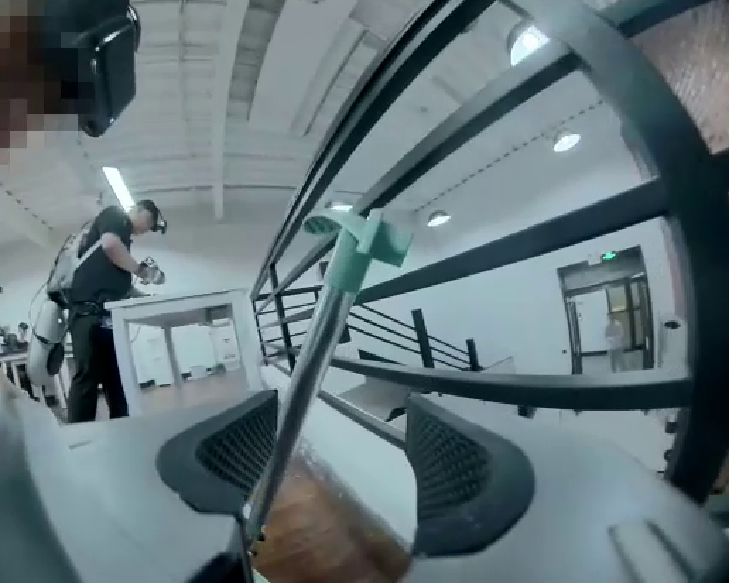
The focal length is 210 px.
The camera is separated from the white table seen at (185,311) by 26.7 inches.
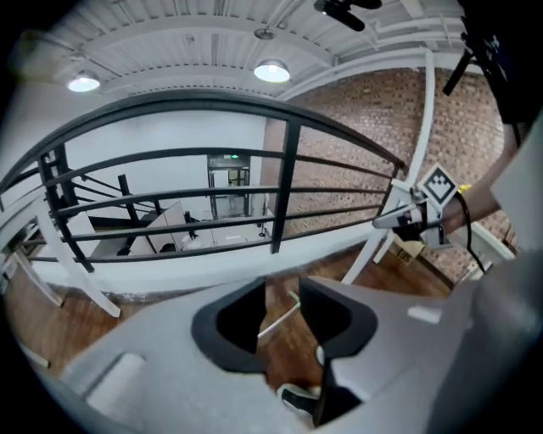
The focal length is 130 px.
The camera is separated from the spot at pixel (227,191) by 20.3 inches.
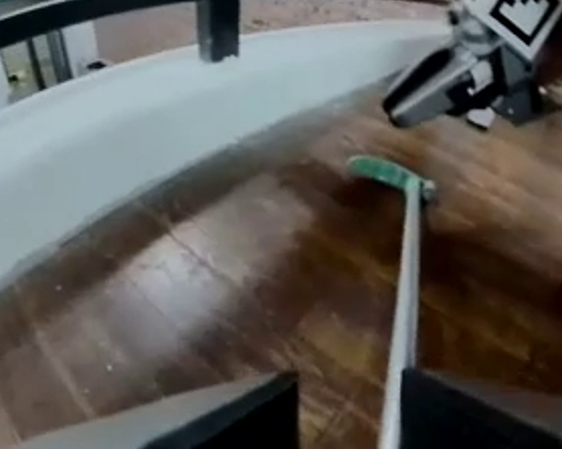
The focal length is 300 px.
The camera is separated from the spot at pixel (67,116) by 13.8 inches.
